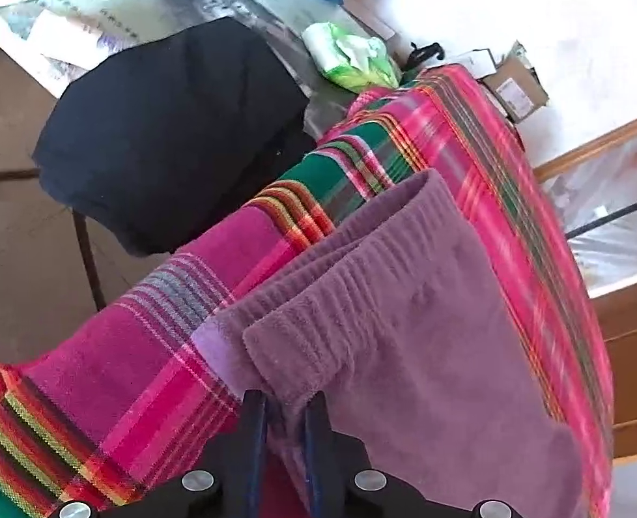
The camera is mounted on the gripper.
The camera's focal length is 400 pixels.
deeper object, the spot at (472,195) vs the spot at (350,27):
the spot at (350,27)
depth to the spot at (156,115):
0.26 m
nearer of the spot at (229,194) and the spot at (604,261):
the spot at (229,194)
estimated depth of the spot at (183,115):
0.28 m
